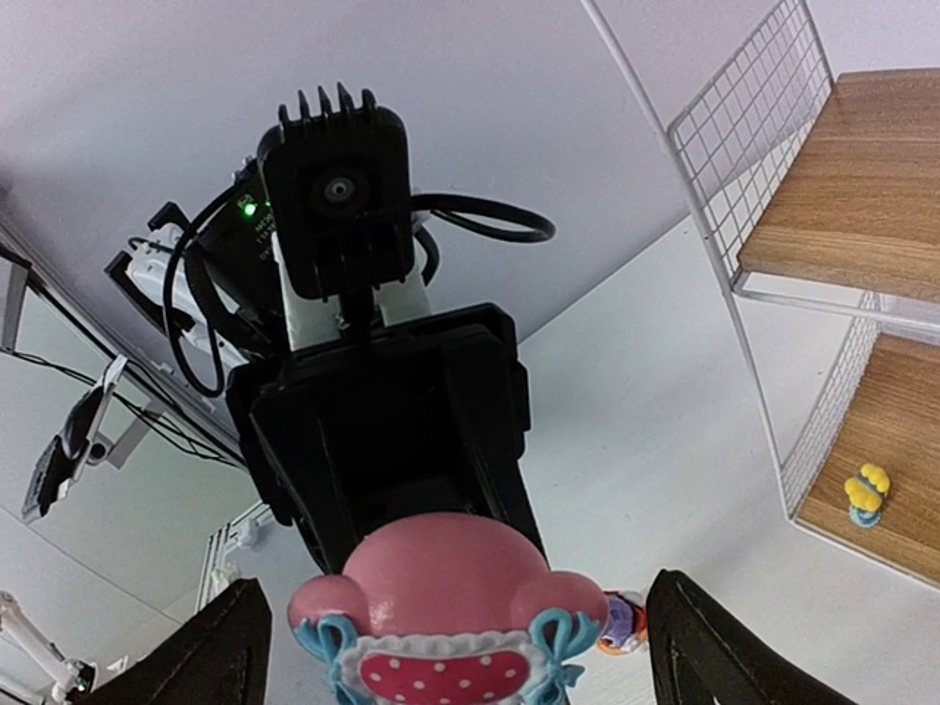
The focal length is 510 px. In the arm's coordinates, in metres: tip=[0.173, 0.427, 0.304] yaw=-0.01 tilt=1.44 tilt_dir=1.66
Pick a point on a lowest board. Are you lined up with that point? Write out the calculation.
Lowest board: pixel (883, 426)
Where the gripper would land, going straight down: (456, 611)
Error right in the image: about 0.195 m
Error up in the image: about 0.156 m
Image right, in the arm's axes = (cos(yaw), sin(yaw)) = (cos(-0.01), sin(-0.01)) = (1.000, -0.010)
Image up, in the arm's axes = (-sin(yaw), cos(yaw)) = (0.010, 1.000)
Move = error right * image right + error up * image up = 0.195 * (1.000, -0.010) + 0.156 * (0.010, 1.000) = (0.197, 0.154) m
Target = tip + move = (0.173, 0.427) + (0.197, 0.154) = (0.370, 0.581) m
Distance to move = sqrt(0.197^2 + 0.154^2) = 0.250 m
Lined up (within 0.02 m)? 0.250 >= 0.02, so no
